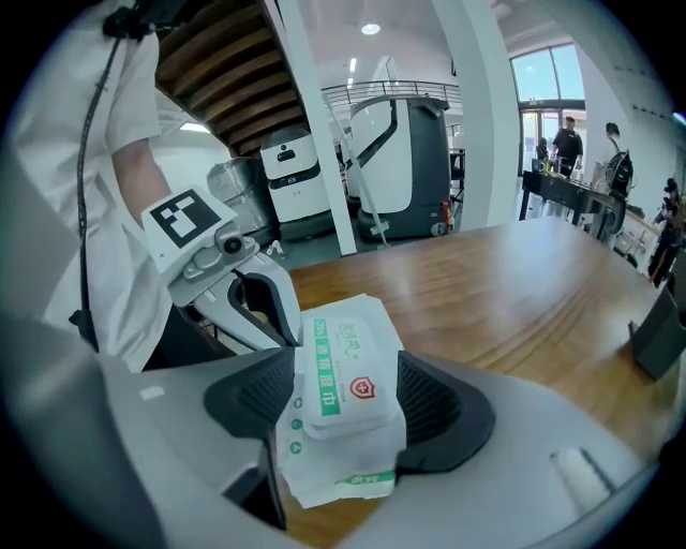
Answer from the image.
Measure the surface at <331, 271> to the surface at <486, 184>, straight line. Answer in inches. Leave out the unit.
37.6
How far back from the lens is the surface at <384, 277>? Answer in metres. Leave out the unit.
0.281
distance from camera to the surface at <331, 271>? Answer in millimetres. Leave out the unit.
326
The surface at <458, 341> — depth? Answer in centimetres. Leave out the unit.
15.9
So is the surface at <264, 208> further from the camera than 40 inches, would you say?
Yes.
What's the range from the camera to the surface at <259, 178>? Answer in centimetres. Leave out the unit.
160.5
